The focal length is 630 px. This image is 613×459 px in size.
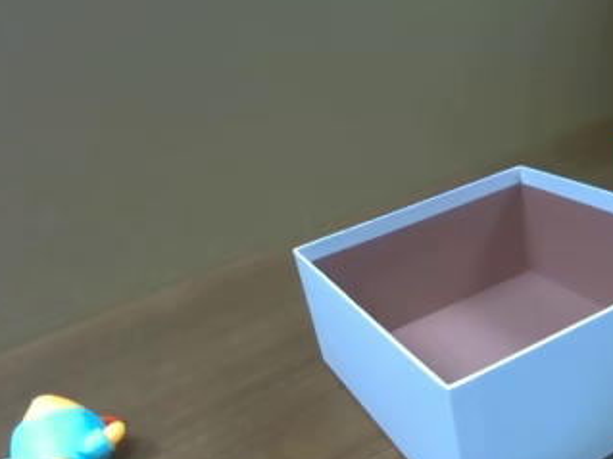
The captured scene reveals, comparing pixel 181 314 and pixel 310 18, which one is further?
pixel 310 18

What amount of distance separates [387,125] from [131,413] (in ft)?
1.30

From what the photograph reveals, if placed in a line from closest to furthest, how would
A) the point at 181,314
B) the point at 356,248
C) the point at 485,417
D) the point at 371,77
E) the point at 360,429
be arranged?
1. the point at 485,417
2. the point at 360,429
3. the point at 356,248
4. the point at 181,314
5. the point at 371,77

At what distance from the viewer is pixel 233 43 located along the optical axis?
0.60m

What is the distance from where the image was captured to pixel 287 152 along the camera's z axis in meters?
0.65

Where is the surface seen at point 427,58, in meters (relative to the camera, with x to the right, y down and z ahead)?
(0.133, -0.184, 0.678)

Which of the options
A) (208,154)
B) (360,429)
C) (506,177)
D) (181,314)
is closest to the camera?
(360,429)

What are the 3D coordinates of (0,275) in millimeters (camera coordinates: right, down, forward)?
(-262, 42, 579)

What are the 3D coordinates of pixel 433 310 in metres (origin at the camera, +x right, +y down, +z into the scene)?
(0.097, 0.061, 0.464)

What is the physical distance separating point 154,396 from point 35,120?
25.5 centimetres

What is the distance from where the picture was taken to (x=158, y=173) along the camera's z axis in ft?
1.99

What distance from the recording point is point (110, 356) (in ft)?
1.75

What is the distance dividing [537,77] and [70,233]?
1.789 feet

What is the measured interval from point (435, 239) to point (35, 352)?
0.36 meters

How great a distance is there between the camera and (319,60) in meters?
0.63

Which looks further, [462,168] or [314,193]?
[462,168]

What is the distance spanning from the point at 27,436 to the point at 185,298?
235mm

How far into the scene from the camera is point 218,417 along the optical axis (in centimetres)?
41.8

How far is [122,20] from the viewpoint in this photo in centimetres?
55.8

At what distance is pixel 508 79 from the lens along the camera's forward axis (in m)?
0.73

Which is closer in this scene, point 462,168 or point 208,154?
point 208,154

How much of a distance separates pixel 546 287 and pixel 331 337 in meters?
0.18

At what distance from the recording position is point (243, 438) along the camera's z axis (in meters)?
0.39
